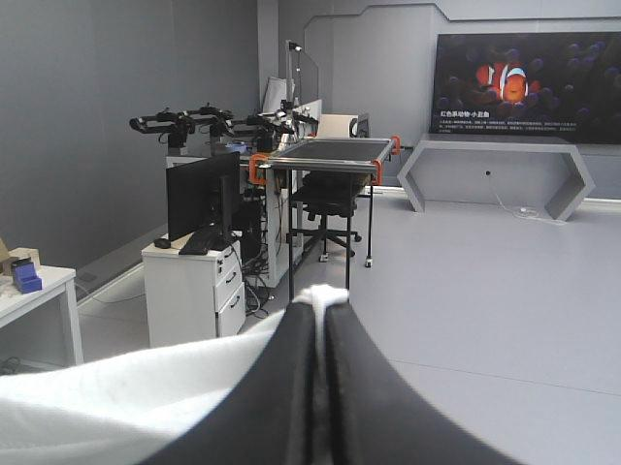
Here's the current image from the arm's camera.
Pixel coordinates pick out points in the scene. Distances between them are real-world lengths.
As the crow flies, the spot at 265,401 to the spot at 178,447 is 16 mm.
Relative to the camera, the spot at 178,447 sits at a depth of 63 mm.
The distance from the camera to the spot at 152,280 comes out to 2367 mm.
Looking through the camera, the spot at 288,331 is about 100 mm away.
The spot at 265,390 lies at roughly 79 mm from the camera.
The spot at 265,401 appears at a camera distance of 76 mm.
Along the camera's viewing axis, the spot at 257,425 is 69 mm out.
